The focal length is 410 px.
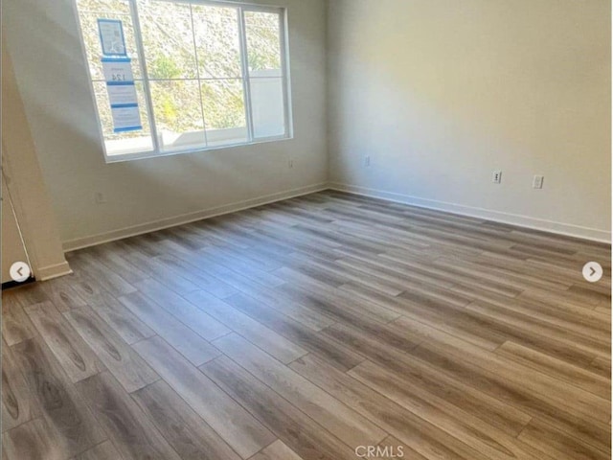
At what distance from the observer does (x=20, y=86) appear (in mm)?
3252

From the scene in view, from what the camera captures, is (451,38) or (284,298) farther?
(451,38)

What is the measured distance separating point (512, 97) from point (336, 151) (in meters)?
2.31

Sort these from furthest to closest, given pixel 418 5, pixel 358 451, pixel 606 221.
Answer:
1. pixel 418 5
2. pixel 606 221
3. pixel 358 451

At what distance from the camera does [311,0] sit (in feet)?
15.9

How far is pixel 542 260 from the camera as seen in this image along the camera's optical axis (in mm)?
3188

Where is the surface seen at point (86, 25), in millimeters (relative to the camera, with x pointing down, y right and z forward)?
(-1745, -1876, 3480)

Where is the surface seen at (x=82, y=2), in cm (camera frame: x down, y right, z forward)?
(-191, -188, 343)

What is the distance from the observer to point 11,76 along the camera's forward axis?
2.74 metres

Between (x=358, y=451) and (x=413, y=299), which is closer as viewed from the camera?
(x=358, y=451)

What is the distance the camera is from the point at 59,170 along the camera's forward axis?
3.54 meters

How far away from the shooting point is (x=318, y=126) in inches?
213

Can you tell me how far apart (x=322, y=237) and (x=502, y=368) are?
2130 mm

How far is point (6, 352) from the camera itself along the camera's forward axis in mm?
2232

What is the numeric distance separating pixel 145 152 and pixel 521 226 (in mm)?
3754

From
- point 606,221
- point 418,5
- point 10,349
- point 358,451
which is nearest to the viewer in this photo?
point 358,451

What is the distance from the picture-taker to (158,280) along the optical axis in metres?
3.05

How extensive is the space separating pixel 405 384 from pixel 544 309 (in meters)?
1.19

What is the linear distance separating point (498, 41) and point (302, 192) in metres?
2.78

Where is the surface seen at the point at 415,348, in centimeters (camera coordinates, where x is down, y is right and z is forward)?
(62, 57, 215)

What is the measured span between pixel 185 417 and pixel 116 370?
21.8 inches

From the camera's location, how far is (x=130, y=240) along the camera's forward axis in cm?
394
